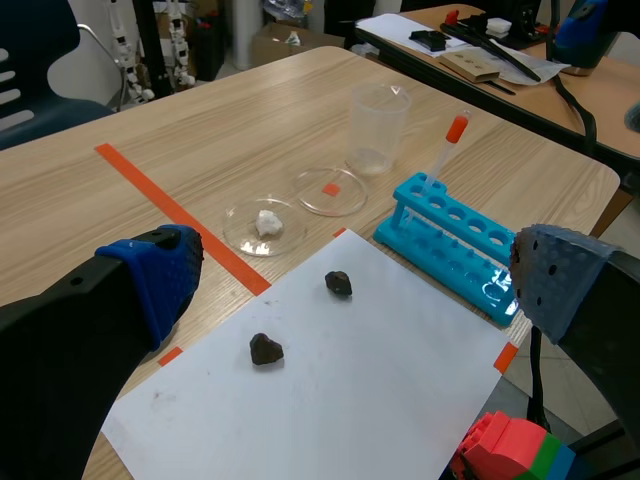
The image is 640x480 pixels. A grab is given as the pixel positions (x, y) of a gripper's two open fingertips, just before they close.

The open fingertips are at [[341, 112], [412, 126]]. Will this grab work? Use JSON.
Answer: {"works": true}

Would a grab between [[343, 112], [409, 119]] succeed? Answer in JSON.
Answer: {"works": true}

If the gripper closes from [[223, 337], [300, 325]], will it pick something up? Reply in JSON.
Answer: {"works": false, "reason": "slips"}

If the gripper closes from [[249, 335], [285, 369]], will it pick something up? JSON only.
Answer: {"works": true}

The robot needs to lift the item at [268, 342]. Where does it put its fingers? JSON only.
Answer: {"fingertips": [[266, 331], [267, 376]]}

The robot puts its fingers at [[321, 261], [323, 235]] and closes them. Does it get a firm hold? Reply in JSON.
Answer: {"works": false, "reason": "misses"}

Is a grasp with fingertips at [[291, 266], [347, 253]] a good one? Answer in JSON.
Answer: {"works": false, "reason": "misses"}

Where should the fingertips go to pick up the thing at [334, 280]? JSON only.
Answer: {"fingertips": [[337, 309], [340, 268]]}

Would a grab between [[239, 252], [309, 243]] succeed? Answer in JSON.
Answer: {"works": false, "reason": "misses"}

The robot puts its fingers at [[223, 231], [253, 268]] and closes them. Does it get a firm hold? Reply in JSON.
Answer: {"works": false, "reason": "misses"}

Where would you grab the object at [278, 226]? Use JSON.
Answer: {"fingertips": [[247, 226], [290, 226]]}

